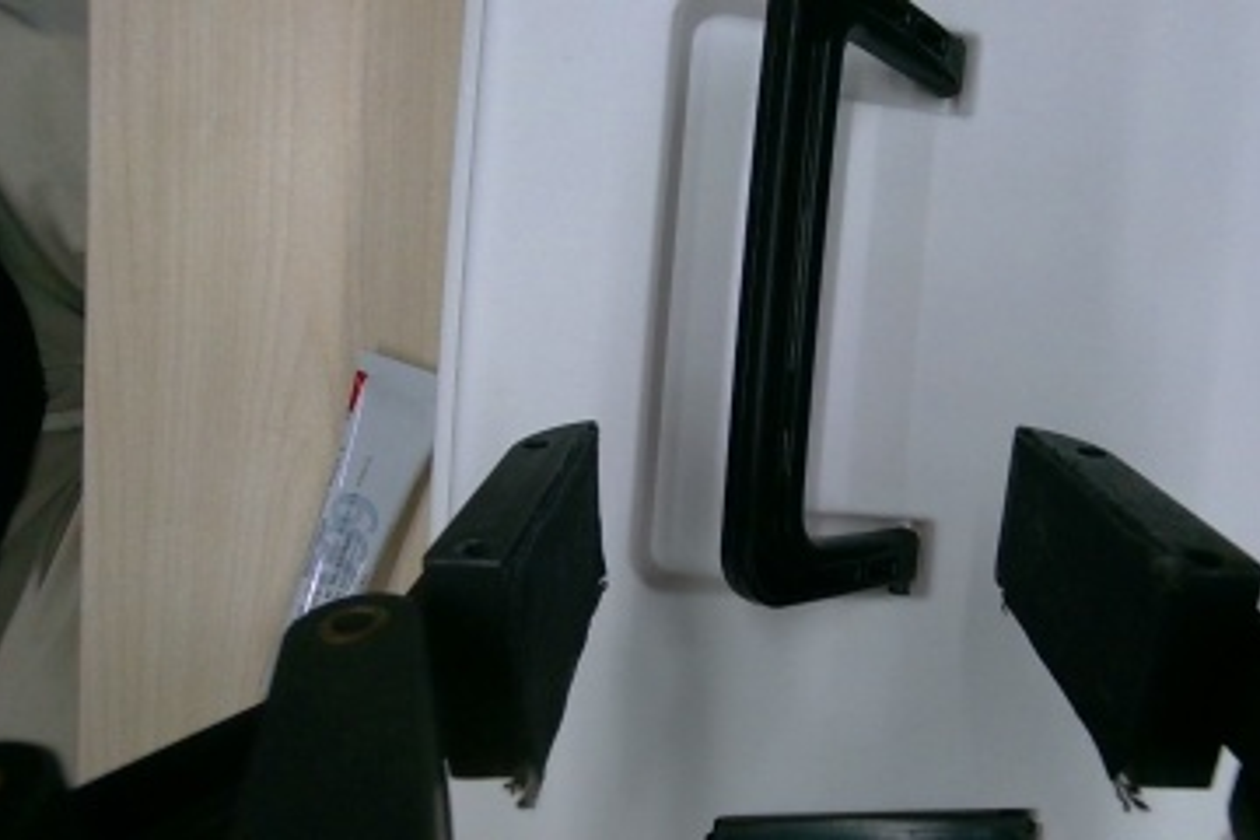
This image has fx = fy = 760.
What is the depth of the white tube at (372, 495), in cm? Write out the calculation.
Actual size ≈ 2.3 cm
Endpoints: (332, 485), (403, 504)
Size in the image = √((403 − 332)² + (504 − 485)²) = 73 px
Depth = focal length × actual size / size in the image = 760 × 2.3 / 73 = 23.9 cm
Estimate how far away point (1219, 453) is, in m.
0.159
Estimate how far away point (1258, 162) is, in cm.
15.6
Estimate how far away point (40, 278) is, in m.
0.324
